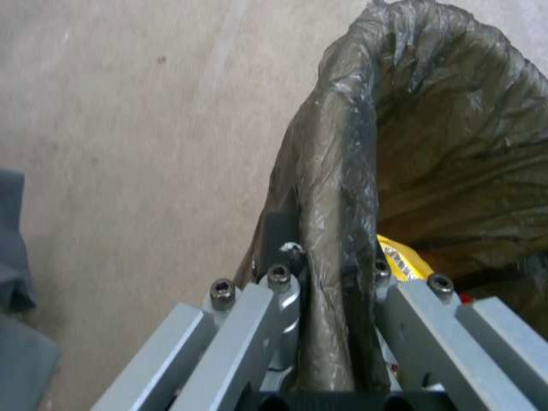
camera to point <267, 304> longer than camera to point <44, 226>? nope
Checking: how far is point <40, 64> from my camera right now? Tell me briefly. It's 69.8 centimeters away.
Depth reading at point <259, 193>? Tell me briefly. 53.0 centimeters or so.
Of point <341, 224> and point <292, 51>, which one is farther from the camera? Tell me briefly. I think point <292, 51>.
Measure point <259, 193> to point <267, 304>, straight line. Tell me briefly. Around 44.2 centimeters, point to point.
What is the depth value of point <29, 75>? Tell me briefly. 68.2 centimeters.
